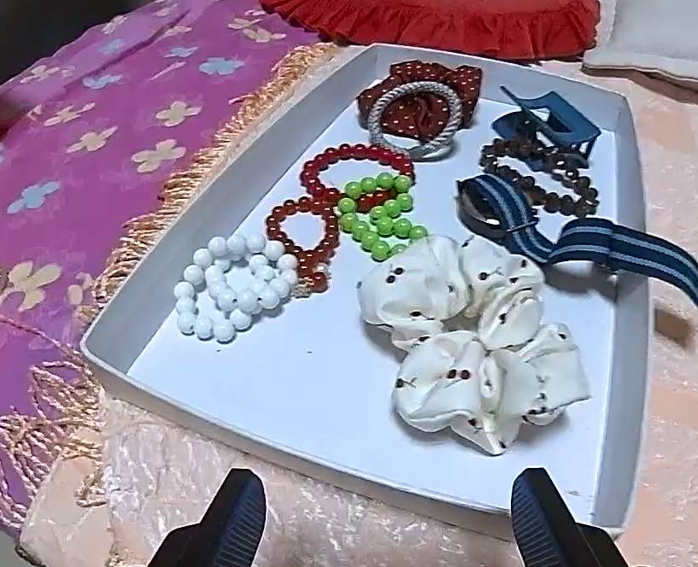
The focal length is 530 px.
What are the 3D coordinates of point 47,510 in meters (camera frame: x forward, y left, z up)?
(0.173, 0.125, -0.087)

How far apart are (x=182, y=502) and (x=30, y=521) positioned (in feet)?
0.239

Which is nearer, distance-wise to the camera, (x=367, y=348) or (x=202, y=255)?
(x=367, y=348)

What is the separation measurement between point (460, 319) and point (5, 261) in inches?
10.95

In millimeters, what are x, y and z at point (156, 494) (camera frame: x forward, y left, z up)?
(174, 73, -76)

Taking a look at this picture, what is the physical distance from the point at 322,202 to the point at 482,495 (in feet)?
0.566

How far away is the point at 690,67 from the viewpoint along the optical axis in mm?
404

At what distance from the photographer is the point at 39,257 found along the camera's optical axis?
0.937ft

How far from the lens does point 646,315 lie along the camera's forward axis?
0.193 meters

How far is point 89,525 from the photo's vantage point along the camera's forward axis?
16.9 centimetres

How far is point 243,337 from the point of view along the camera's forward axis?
0.743 feet

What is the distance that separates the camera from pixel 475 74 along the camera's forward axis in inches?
13.64

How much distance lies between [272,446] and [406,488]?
47mm

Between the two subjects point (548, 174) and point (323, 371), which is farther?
point (548, 174)

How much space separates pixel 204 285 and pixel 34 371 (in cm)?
9.7

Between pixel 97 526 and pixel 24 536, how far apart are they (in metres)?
0.039

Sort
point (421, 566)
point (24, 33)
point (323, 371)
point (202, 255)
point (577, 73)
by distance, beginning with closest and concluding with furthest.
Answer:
point (421, 566) < point (323, 371) < point (202, 255) < point (577, 73) < point (24, 33)

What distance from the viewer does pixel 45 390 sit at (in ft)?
0.705

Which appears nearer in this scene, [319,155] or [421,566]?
[421,566]

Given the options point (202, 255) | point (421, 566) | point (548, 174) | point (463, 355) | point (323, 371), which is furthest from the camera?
point (548, 174)

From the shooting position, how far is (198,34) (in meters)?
0.544

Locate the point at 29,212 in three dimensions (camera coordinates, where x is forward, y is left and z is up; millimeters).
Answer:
(320, 225, 56)

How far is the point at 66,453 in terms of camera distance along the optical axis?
19.0 cm
